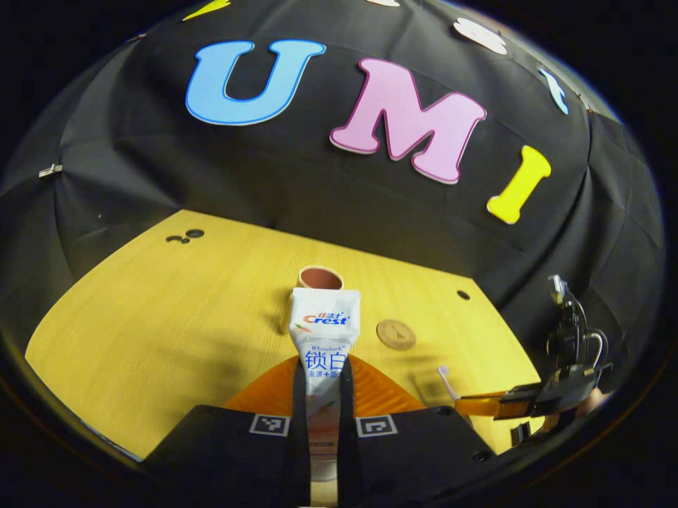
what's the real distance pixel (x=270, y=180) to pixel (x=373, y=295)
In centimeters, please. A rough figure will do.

about 42 cm

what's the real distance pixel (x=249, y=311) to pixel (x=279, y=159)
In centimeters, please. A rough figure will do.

about 40 cm

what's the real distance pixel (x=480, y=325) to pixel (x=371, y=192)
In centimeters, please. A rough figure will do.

about 52 cm

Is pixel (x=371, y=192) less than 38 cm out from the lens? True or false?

false

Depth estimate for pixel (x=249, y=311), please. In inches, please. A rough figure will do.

about 15 in

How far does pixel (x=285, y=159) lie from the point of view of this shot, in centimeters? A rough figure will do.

about 50 cm

